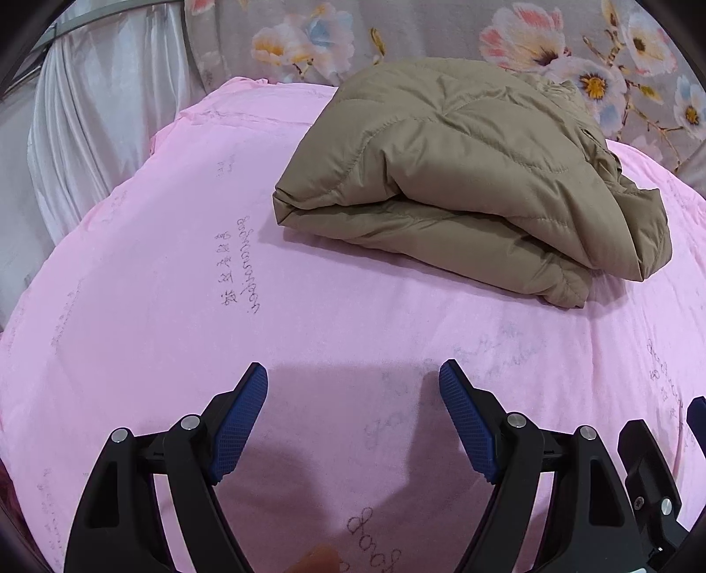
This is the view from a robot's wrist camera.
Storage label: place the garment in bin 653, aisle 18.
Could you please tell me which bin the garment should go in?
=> The garment should go in bin 653.
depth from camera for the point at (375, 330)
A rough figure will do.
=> roughly 6 inches
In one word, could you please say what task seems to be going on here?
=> Folding
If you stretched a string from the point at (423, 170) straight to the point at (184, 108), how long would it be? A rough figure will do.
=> roughly 27 inches
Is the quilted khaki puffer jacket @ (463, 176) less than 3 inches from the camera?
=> no
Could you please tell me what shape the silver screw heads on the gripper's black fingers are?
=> The silver screw heads are round.
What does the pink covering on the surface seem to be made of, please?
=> Thin fabric
